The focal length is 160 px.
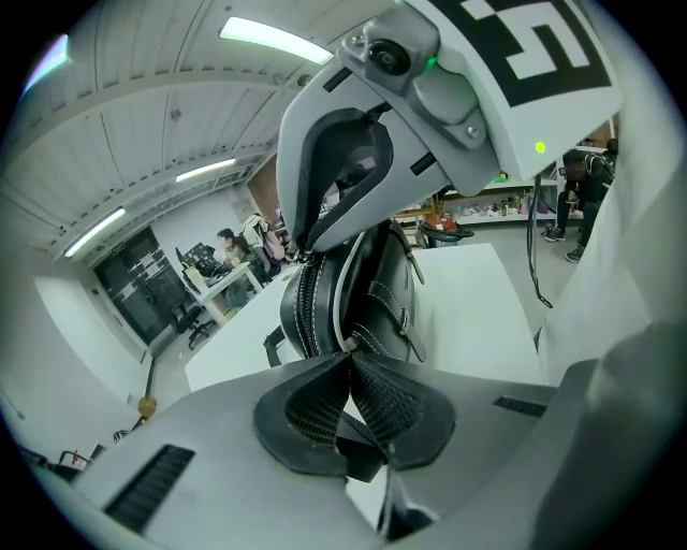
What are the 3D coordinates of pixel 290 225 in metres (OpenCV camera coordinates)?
(-0.035, -0.034, 0.094)

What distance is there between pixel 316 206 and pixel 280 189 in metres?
0.024

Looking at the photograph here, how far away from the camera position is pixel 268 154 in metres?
2.876

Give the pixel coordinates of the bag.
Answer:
(359, 289)

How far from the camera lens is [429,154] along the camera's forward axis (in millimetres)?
61

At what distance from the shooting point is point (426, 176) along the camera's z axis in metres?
0.066

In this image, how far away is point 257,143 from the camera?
2.576 m

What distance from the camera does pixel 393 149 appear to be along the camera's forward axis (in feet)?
0.205

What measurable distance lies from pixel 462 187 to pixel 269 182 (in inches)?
170.18

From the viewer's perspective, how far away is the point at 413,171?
0.066m

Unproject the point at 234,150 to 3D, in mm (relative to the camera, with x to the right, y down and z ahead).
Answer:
(-2302, -2653, 2404)

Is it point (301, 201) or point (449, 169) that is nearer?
point (449, 169)

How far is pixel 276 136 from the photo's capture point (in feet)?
8.344

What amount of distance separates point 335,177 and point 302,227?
4.1 cm

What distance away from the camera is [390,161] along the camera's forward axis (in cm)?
6.6
